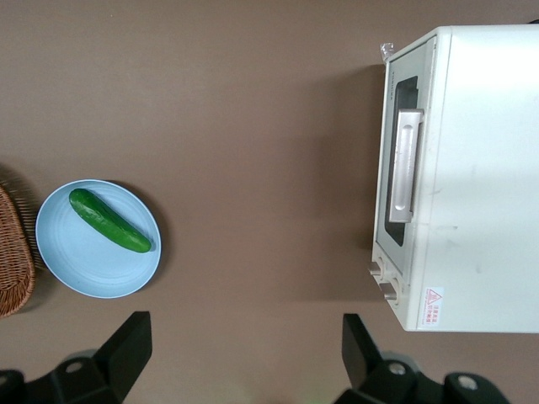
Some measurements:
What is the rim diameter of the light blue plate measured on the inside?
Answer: About 21.1cm.
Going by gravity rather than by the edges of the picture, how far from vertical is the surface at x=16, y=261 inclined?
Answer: About 85 deg.
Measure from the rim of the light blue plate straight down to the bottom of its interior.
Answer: About 1.8cm.
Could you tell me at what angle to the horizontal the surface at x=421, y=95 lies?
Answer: About 84 deg.
